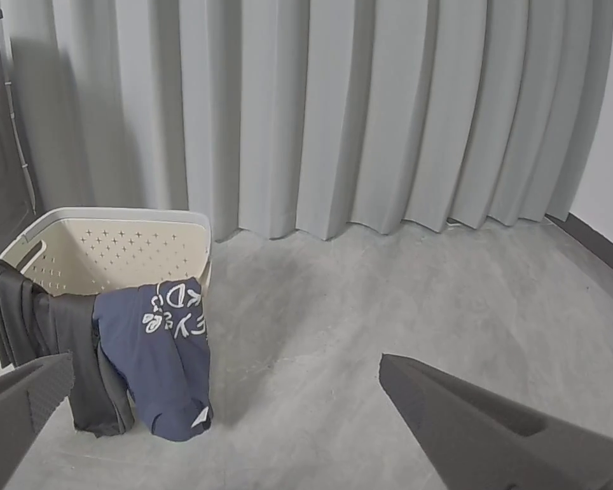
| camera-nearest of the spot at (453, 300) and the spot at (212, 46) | the spot at (212, 46) |
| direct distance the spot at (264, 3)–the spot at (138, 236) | 731 mm |
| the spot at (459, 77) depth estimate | 1022 mm |
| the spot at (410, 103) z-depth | 1020 mm |
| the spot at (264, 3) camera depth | 785 mm |
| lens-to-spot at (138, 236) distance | 646 mm |
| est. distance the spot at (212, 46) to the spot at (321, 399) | 931 mm |
